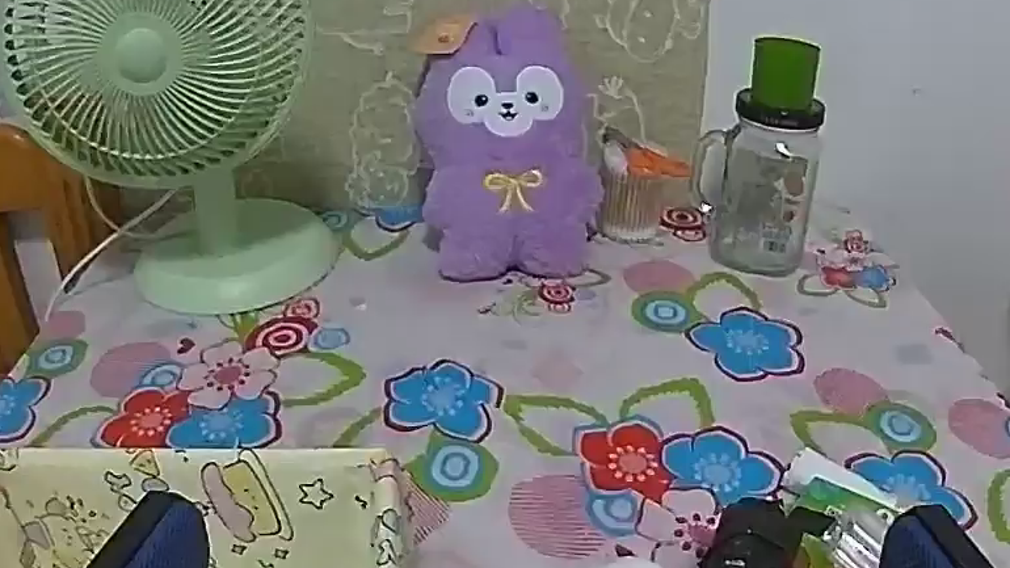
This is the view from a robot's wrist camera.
Which way, left or right, is the correct direction to pan the camera to centre the green desk fan at (150, 11)?
left
Would the purple plush bunny at (500, 105) have to move rightward in the image to sit directly above or below the green desk fan at (150, 11)?
no
Moving at the same steady speed straight from the camera, which could the gripper reach first, the purple plush bunny at (500, 105) or the green desk fan at (150, 11)?
the green desk fan
If the gripper traveled in a straight line from the camera to each object, which trip would be longer, the green desk fan at (150, 11) or the purple plush bunny at (500, 105)?
the purple plush bunny
